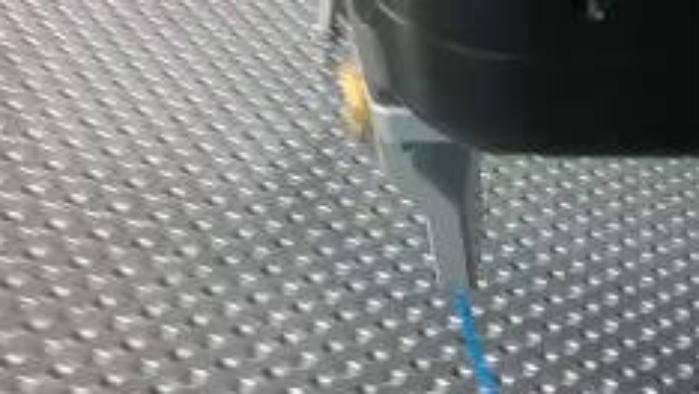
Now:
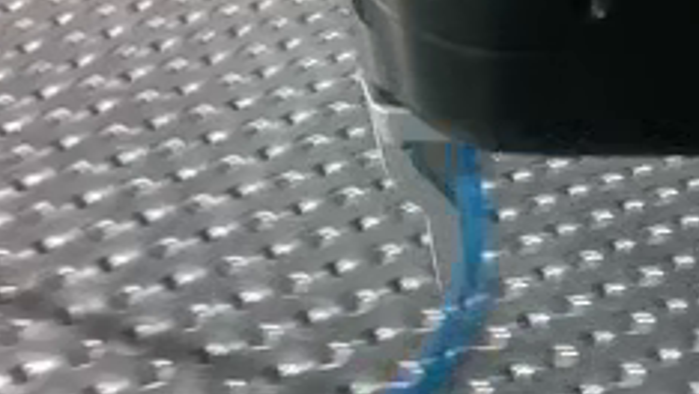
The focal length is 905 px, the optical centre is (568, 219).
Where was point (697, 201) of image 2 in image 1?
[608, 379]
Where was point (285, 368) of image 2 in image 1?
out of view
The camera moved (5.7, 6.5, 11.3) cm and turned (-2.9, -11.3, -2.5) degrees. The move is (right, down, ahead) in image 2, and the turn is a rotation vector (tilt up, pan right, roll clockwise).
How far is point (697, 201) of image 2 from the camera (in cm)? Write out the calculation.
In image 1: (608, 379)
Lens distortion: small
Without the rotation = (608, 379) rotated by (2.9, 11.3, 2.5) degrees = (783, 341)
Disparity in y = 341 - 201 = 140 px
Pixels from centre = 341 - 219 = 122 px
Depth = (focal length * move down - pixels from centre * move ahead) / disparity = (905 * 6.5 - 122 * 11.3) / 140 = (5882.5 - 1378.6) / 140 = 4503.9 / 140 = 32.2 cm
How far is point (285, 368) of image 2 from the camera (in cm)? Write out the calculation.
In image 1: out of view, so can't triangulate
Depth by eye: about 24.9 cm
